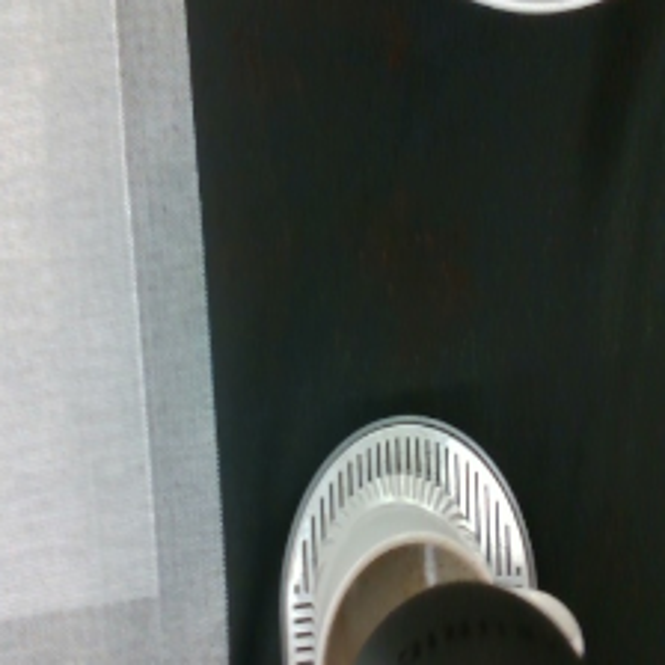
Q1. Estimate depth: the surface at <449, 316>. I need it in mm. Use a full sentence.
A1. The z-distance from the camera to the surface at <449, 316> is 448 mm.

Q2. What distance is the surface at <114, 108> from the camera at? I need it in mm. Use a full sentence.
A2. Judging by eye, the surface at <114, 108> is 440 mm from the camera.

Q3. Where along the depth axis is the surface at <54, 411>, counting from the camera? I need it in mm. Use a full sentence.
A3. From the lens, the surface at <54, 411> is about 447 mm away.

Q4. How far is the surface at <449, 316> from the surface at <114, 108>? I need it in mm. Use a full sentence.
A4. A string stretched from the surface at <449, 316> to the surface at <114, 108> would measure 219 mm.

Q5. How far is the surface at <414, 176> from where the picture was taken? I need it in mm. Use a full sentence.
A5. In camera coordinates, the surface at <414, 176> has a depth of 445 mm.

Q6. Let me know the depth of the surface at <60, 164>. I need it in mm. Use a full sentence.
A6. The camera is separated from the surface at <60, 164> by 441 mm.

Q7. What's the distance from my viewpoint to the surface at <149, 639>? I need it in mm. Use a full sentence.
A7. The image puts the surface at <149, 639> at a depth of 453 mm.

